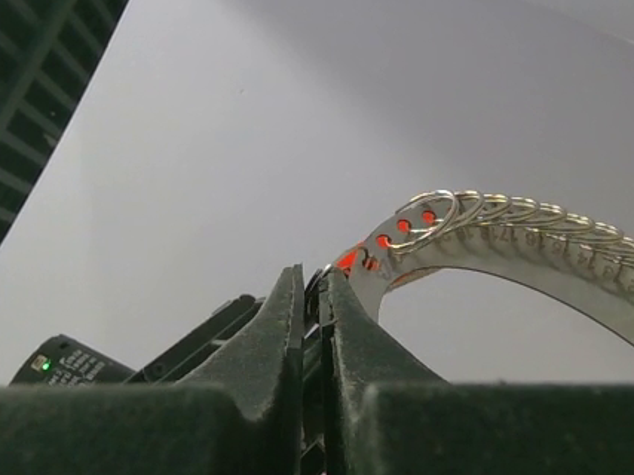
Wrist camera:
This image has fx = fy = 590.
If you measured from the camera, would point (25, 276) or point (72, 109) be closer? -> point (25, 276)
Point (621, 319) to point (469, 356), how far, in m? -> 0.598
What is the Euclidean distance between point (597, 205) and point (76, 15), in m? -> 2.316
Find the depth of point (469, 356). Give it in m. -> 0.758
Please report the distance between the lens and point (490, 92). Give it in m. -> 0.818
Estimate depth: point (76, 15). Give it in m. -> 2.411
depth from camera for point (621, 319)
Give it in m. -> 0.182
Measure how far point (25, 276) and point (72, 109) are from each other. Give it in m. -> 2.112
